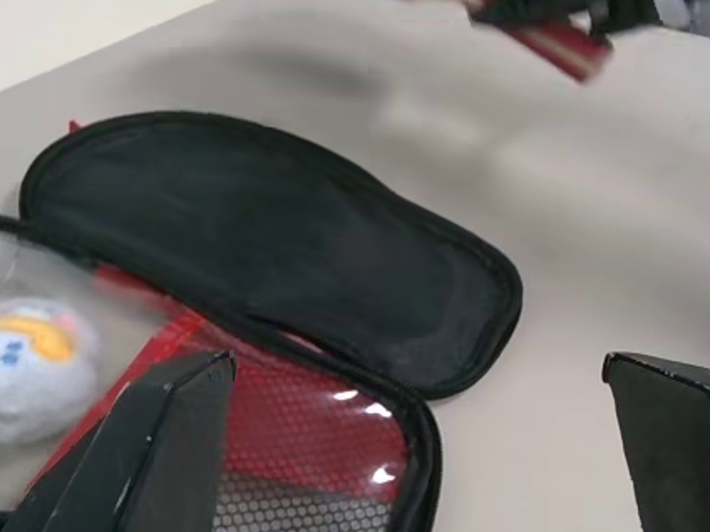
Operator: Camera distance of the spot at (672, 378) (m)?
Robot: Roughly 0.084 m.
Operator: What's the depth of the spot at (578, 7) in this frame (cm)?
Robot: 35.9 cm.
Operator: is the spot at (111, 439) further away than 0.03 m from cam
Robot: yes
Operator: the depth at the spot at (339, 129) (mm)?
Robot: I'd say 452 mm.
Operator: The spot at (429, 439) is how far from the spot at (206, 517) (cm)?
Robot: approx 17.0 cm
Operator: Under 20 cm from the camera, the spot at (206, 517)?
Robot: yes
